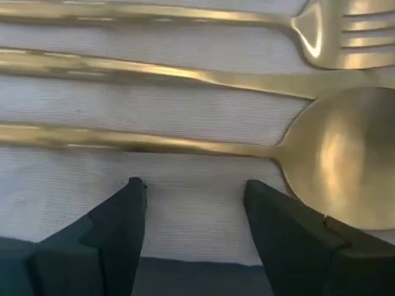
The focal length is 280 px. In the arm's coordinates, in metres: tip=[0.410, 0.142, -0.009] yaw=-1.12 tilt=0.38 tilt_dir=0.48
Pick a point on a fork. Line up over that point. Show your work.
Fork: pixel (152, 16)
Going straight down, the gripper lands at: (196, 201)
Gap right in the image ≈ -0.016 m
Gap up in the image ≈ 0.070 m
Image right, in the arm's axes = (cos(yaw), sin(yaw)) = (cos(-1.12), sin(-1.12)) = (0.436, -0.900)
Image up, in the arm's axes = (-sin(yaw), cos(yaw)) = (0.900, 0.436)
Move = gap right × image right + gap up × image up = -0.016 × (0.436, -0.900) + 0.070 × (0.900, 0.436) = (0.056, 0.045) m
Target = tip + move = (0.410, 0.142) + (0.056, 0.045) = (0.466, 0.187) m
Length of the move = √(0.056² + 0.045²) = 0.072 m
Lined up already (within 0.02 m)? 0.072 ≥ 0.02, so no
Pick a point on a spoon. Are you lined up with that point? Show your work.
Spoon: pixel (342, 167)
Going straight down, the gripper lands at: (196, 201)
Gap right in the image ≈ 0.054 m
Gap up in the image ≈ 0.014 m
Image right, in the arm's axes = (cos(yaw), sin(yaw)) = (cos(-1.12), sin(-1.12)) = (0.436, -0.900)
Image up, in the arm's axes = (-sin(yaw), cos(yaw)) = (0.900, 0.436)
Move = gap right × image right + gap up × image up = 0.054 × (0.436, -0.900) + 0.014 × (0.900, 0.436) = (0.036, -0.042) m
Target = tip + move = (0.410, 0.142) + (0.036, -0.042) = (0.446, 0.100) m
Length of the move = √(0.036² + (-0.042)²) = 0.055 m
Lined up (within 0.02 m)? 0.055 ≥ 0.02, so no
